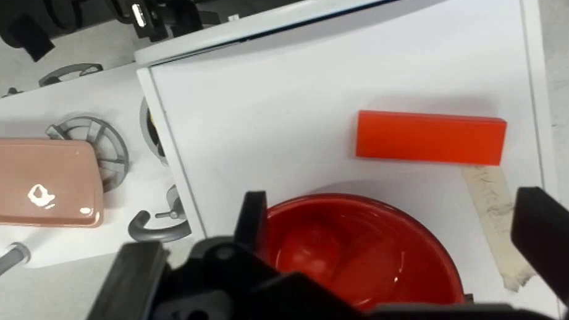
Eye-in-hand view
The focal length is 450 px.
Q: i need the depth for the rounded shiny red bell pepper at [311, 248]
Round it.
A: 0.30 m.
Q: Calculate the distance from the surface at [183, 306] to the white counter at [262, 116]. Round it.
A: 0.21 m.
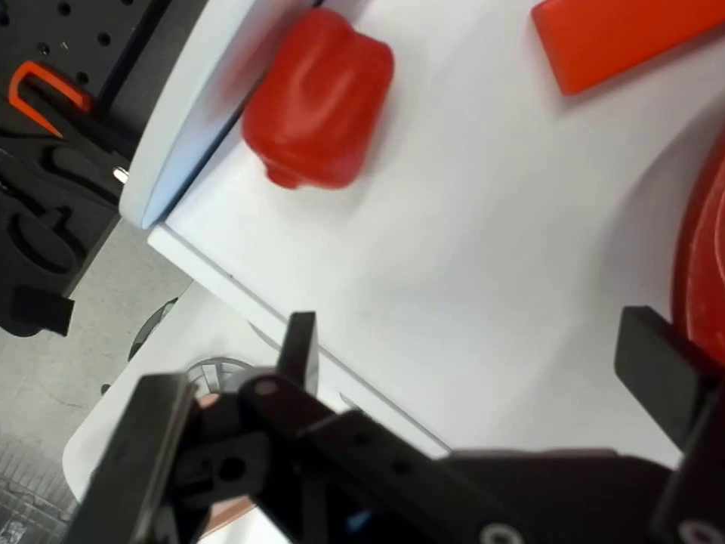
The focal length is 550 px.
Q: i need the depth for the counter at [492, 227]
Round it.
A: 0.20 m.
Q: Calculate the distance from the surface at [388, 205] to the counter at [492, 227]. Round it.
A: 0.04 m.
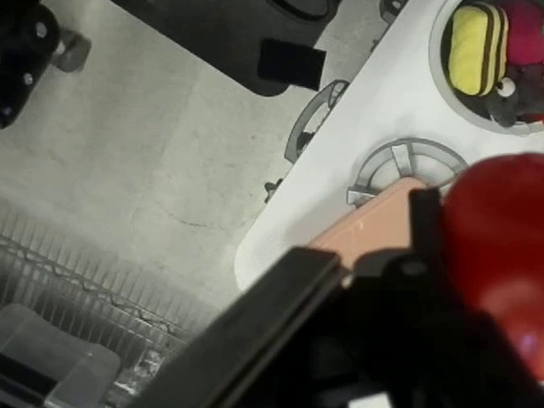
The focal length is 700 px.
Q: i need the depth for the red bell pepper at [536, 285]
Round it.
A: 0.13 m.
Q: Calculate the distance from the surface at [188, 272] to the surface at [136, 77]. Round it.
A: 0.41 m.
